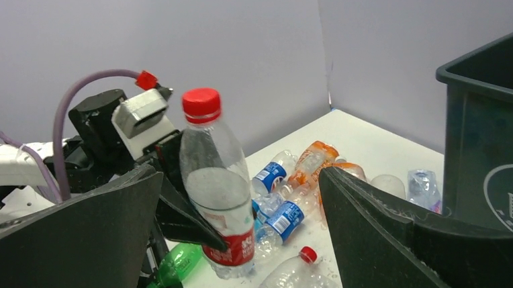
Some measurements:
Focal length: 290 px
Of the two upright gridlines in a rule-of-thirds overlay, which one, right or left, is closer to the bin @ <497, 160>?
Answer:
right
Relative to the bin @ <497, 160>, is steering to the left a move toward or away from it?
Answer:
away from
